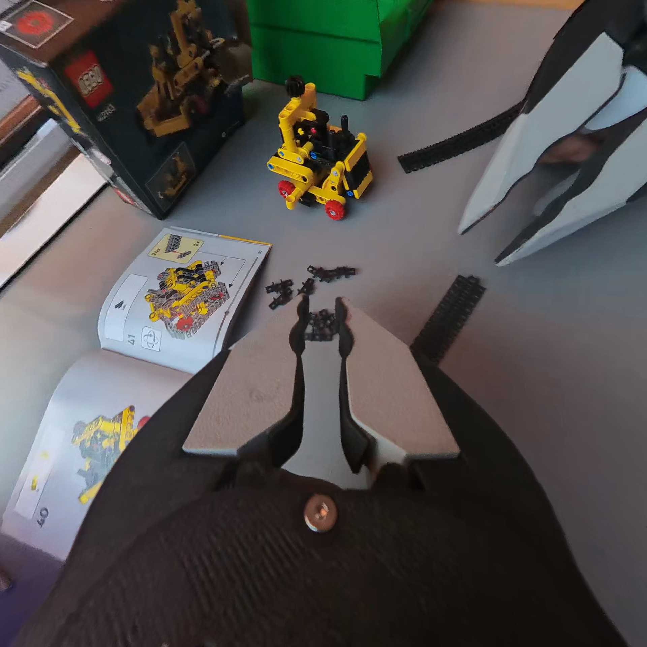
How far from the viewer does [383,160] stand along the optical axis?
25.1 centimetres

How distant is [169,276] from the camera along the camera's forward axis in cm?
21.1

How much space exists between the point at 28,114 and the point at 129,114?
0.252 ft

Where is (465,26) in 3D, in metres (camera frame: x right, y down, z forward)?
(0.163, -0.341, 0.311)

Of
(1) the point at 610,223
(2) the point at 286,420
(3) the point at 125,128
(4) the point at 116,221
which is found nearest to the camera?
(2) the point at 286,420

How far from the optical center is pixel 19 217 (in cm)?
19.4

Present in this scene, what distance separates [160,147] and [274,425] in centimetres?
24.7

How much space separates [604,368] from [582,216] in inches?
3.78

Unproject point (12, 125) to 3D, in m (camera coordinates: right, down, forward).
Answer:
(-0.212, -0.135, 0.185)

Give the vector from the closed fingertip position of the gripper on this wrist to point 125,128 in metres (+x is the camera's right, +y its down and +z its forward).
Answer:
(-0.133, -0.116, 0.031)

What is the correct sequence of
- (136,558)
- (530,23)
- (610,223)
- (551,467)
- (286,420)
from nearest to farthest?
1. (136,558)
2. (286,420)
3. (551,467)
4. (610,223)
5. (530,23)

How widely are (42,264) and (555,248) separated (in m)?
0.43

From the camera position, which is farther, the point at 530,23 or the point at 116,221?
the point at 530,23

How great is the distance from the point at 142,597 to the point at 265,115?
0.36 meters

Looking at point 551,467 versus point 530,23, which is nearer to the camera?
point 551,467

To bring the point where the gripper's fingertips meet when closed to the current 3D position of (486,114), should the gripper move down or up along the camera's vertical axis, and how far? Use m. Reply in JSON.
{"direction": "up", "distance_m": 0.184}

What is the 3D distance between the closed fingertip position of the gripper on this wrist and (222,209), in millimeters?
161

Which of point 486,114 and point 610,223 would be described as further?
point 486,114

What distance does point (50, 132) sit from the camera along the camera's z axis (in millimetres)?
188

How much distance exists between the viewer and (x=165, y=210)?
246 millimetres

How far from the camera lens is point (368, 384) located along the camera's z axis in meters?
0.08

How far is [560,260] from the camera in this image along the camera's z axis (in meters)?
0.20

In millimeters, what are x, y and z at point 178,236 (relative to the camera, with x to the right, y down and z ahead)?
(-127, -76, 237)

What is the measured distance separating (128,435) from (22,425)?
97 mm

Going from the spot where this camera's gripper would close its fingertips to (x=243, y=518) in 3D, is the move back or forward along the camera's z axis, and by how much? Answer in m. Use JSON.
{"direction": "back", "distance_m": 0.103}

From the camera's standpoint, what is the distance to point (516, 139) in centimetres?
14.7

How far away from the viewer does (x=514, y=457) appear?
0.206ft
